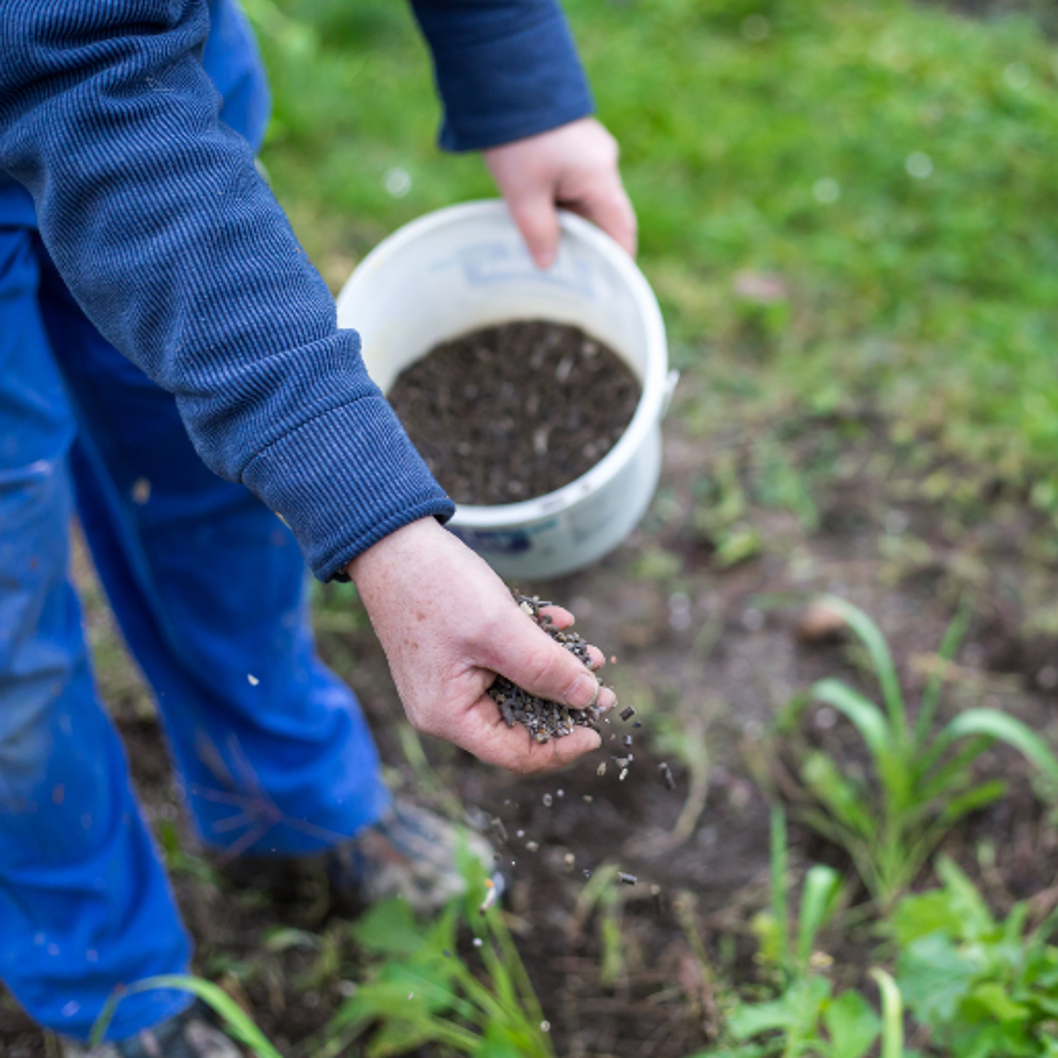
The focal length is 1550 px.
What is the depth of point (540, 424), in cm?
108.6
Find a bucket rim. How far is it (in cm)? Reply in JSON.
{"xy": [651, 368], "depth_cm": 98.6}
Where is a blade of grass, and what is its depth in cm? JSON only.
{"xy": [780, 885], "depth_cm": 103.5}
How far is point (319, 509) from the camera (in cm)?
75.8
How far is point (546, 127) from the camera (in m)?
1.004
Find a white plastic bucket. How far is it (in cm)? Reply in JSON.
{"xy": [501, 290], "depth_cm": 112.2}
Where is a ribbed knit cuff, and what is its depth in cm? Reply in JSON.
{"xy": [346, 482], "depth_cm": 75.6}
